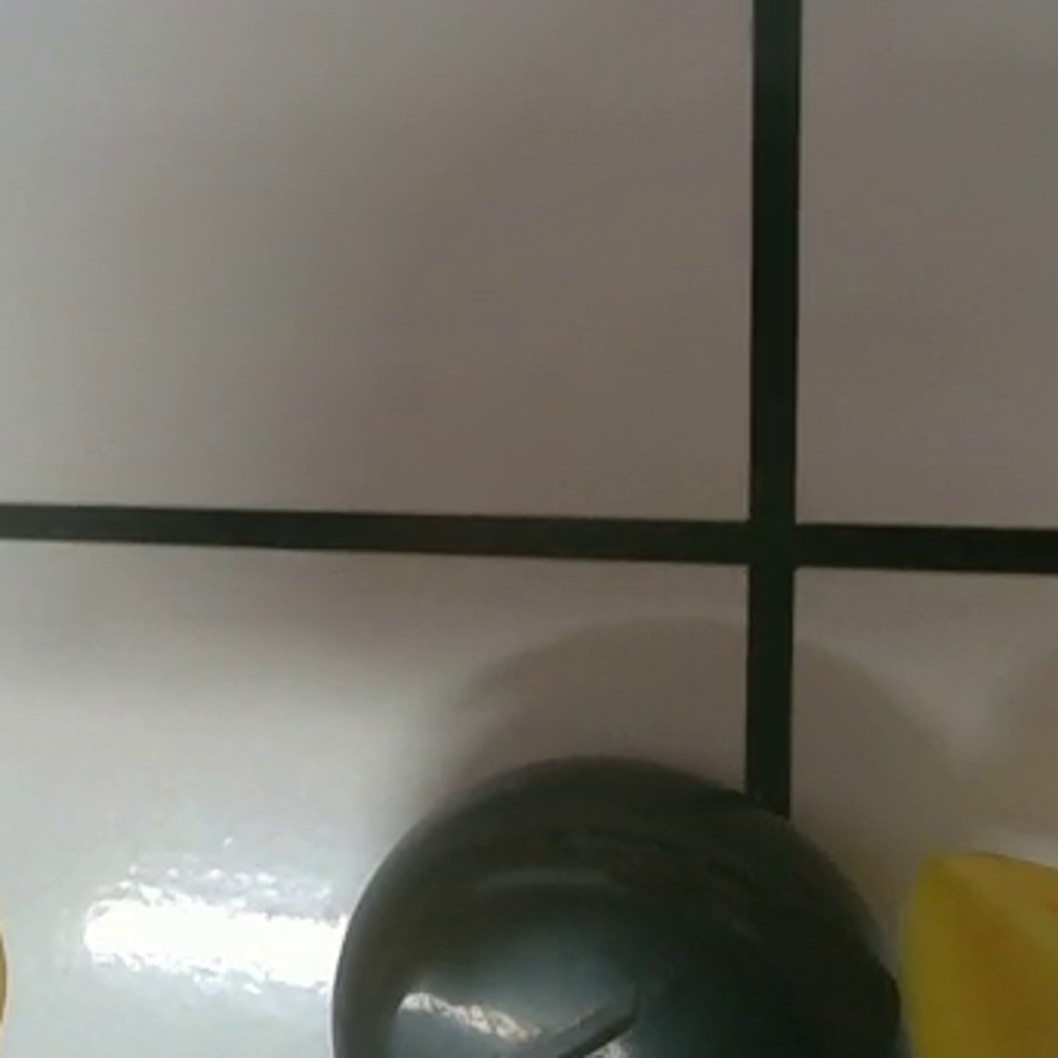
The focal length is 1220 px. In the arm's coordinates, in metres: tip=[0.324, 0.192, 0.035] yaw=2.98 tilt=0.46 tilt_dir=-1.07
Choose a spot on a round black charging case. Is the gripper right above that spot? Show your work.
Round black charging case: pixel (627, 994)
Spot straight below the gripper: (481, 872)
Error right in the image: about 0.012 m
Error up in the image: about -0.008 m
Image right, in the arm's axes = (cos(yaw), sin(yaw)) = (cos(2.98), sin(2.98)) = (-0.987, 0.161)
Image up, in the arm's axes = (-sin(yaw), cos(yaw)) = (-0.161, -0.987)
Move = error right * image right + error up * image up = 0.012 * (-0.987, 0.161) + (-0.008) * (-0.161, -0.987) = (-0.011, 0.010) m
Goal = tip + move = (0.324, 0.192) + (-0.011, 0.010) = (0.313, 0.202) m
Length of the move = sqrt((-0.011)^2 + 0.010^2) = 0.015 m
Lined up (within 0.02 m)? 0.015 < 0.02, so yes
